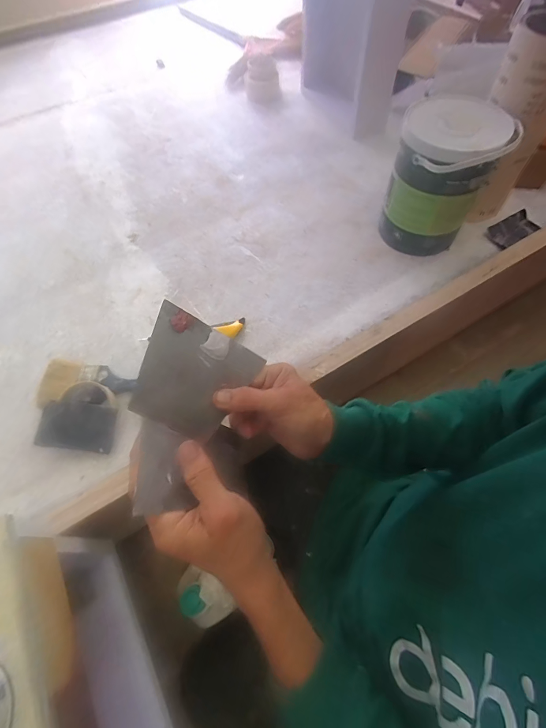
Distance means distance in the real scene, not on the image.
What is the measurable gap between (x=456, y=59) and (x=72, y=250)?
3.236ft

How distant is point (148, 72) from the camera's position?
3.462 ft

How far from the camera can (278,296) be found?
65.7 cm

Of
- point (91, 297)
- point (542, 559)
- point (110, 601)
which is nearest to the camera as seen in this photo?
point (542, 559)

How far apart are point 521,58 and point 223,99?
74.2 centimetres

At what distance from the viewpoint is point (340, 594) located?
1.551 ft

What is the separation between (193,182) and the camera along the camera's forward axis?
2.698 feet

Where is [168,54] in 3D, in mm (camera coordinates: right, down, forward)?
(-330, -976, 1084)

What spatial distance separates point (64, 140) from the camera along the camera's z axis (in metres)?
0.92

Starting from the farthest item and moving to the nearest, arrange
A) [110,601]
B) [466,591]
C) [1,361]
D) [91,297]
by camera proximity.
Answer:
1. [91,297]
2. [1,361]
3. [110,601]
4. [466,591]

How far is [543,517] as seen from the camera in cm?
25.2

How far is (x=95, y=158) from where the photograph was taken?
0.88 metres

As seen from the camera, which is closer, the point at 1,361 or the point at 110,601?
the point at 110,601

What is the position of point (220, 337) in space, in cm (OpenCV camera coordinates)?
(-4.8, -2.4, 31.7)

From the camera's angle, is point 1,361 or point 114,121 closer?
point 1,361

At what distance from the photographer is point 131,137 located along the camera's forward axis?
915 mm

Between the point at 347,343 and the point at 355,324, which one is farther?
the point at 355,324

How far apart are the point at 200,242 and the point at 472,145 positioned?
0.51 m

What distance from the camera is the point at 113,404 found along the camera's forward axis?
530mm

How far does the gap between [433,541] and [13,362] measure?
0.70 meters

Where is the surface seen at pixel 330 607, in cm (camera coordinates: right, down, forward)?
(7.9, 33.8, 47.7)

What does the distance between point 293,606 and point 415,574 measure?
0.17m
